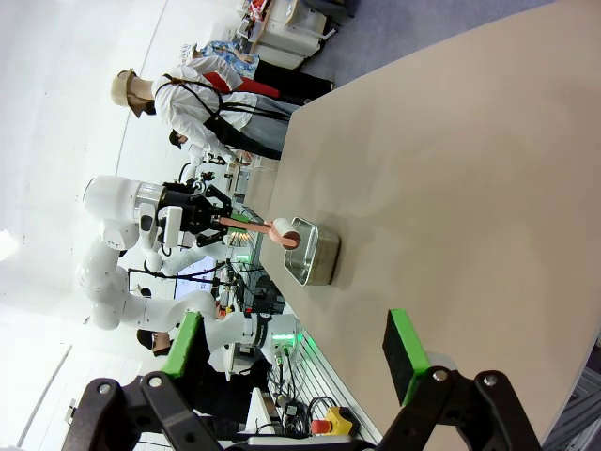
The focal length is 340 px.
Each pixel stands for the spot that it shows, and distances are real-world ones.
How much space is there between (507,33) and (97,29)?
526.5 centimetres

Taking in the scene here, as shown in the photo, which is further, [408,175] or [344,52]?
[344,52]

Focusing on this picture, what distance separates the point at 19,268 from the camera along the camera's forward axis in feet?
12.349

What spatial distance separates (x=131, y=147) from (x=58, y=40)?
2.130 metres

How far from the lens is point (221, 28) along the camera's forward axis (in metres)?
4.254

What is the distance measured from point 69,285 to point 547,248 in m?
5.322

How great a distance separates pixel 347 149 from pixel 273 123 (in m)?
0.985

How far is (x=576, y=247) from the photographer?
0.234 meters

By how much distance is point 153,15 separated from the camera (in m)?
3.849

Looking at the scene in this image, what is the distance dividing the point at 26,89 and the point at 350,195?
17.213 ft

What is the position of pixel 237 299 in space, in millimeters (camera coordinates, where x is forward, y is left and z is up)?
(2353, 464, -487)

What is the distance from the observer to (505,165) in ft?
1.079

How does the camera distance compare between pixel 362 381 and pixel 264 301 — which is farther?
pixel 264 301

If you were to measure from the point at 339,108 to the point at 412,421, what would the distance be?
82.9 centimetres

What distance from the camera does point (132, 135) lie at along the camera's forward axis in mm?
4078

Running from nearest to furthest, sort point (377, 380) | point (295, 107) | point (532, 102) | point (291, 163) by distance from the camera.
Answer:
1. point (532, 102)
2. point (377, 380)
3. point (291, 163)
4. point (295, 107)

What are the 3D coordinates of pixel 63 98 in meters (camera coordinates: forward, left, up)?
(3.646, 3.326, 1.843)

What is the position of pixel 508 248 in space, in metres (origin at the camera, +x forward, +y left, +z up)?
(0.312, -0.216, -0.019)

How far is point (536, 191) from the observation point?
0.938ft

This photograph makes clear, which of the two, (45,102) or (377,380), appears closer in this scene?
(377,380)

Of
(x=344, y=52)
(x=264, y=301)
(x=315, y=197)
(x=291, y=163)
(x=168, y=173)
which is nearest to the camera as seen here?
(x=315, y=197)

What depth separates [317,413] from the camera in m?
0.923

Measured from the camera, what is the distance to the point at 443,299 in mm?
389
